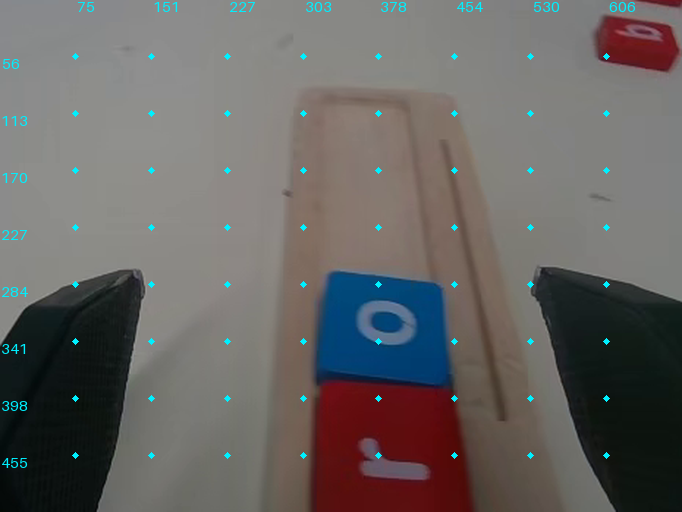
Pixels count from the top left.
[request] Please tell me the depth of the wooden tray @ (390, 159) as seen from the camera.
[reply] 19.2cm
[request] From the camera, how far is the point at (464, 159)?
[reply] 19.4cm
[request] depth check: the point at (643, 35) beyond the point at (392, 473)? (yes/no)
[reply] yes
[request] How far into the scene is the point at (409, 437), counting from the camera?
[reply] 11.5cm
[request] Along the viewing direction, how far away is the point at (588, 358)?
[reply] 9.0cm
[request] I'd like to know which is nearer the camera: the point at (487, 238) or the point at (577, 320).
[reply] the point at (577, 320)
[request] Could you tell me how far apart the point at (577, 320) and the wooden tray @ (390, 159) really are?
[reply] 10.9cm
